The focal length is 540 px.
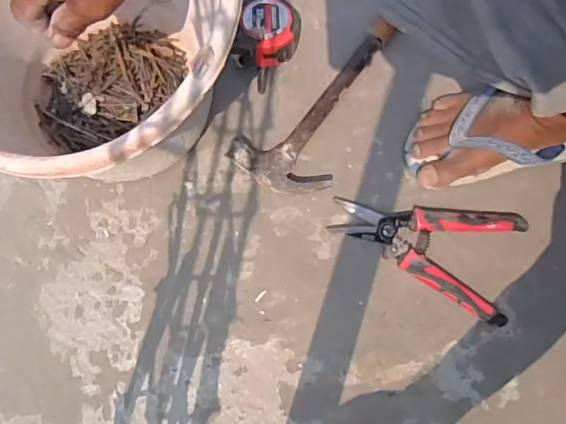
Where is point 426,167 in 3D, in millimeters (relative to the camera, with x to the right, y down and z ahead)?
(158, -49, 594)

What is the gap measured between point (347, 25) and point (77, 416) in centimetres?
53.6

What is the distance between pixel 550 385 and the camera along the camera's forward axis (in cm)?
56.9

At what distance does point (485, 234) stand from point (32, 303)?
49.7 centimetres

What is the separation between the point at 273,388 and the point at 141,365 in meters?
0.139

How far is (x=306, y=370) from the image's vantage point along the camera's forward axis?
555 millimetres

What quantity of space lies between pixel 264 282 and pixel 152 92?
248mm

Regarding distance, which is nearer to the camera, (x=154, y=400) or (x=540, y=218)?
(x=154, y=400)

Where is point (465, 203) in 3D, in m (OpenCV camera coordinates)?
(0.205, -0.009, 0.606)

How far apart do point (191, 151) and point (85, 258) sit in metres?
0.165

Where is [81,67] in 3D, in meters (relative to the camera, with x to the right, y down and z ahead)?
(-0.230, -0.165, 0.609)

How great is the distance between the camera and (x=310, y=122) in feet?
1.975

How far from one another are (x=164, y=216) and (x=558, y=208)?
443 mm

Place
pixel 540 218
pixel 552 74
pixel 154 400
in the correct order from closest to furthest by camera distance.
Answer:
pixel 552 74
pixel 154 400
pixel 540 218

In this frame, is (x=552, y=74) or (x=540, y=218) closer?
(x=552, y=74)

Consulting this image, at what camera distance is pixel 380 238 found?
583 mm

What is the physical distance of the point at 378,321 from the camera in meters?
0.572

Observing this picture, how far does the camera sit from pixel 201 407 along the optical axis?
0.543 meters

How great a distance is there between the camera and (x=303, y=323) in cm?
56.7

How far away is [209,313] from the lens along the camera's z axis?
1.860 feet

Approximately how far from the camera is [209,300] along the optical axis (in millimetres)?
570

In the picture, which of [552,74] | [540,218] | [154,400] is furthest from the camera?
[540,218]
